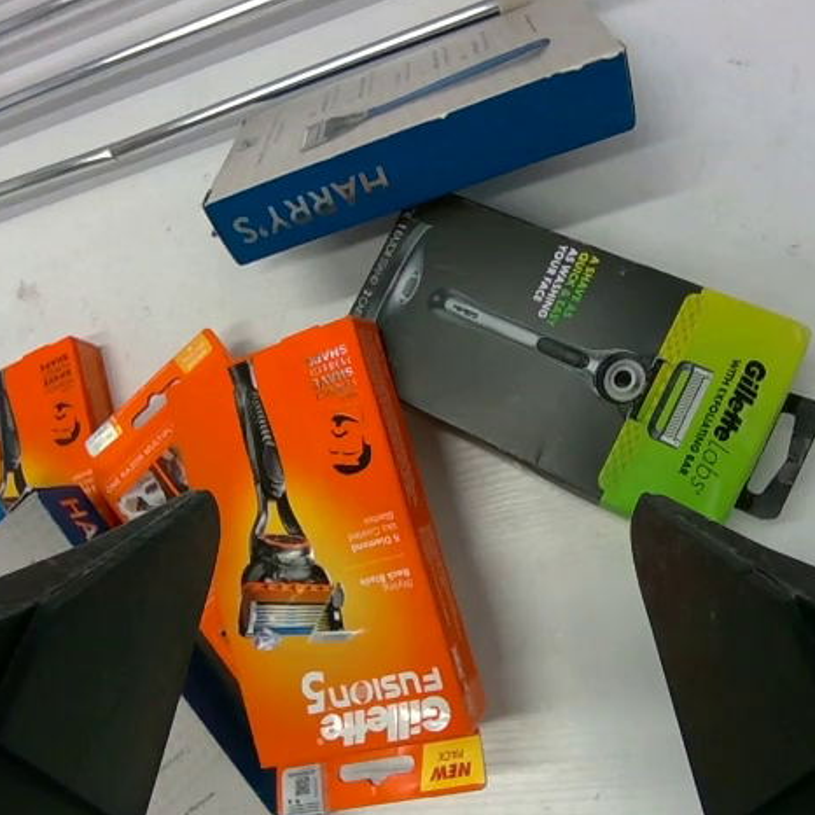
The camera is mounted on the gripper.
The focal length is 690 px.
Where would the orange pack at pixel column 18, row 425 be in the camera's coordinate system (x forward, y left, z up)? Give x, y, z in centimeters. (39.1, 23.3, -0.9)
